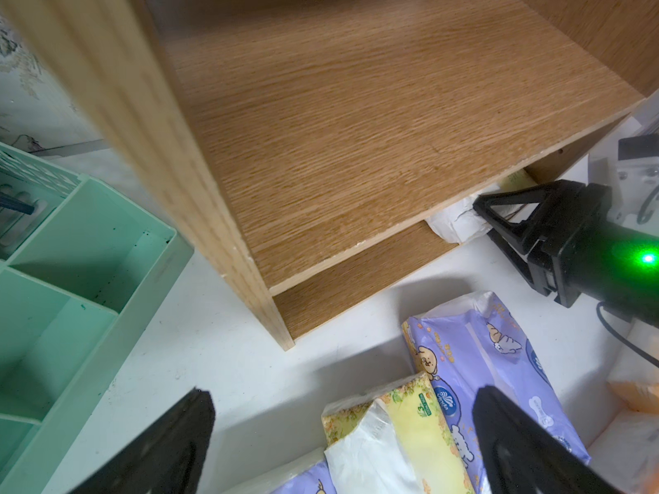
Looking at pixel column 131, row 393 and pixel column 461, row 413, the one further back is pixel column 131, row 393.
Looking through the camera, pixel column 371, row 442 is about 8 inches away.
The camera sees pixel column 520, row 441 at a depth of 3 inches.
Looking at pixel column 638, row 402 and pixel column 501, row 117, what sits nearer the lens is pixel column 501, row 117.
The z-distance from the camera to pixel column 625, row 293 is 7 inches.
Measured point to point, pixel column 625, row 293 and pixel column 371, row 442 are 8 inches apart.
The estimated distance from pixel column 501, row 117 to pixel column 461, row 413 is 8 inches.
